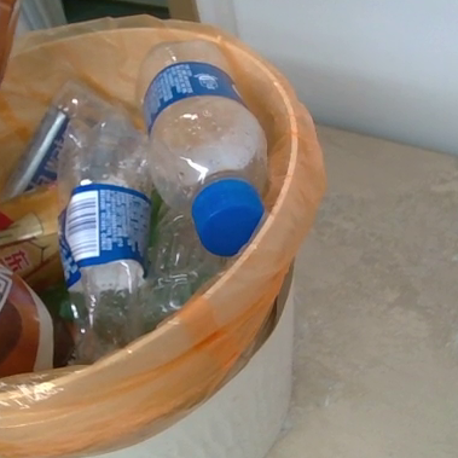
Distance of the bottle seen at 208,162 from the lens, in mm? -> Roughly 211 mm.
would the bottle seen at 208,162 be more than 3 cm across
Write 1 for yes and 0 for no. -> 1
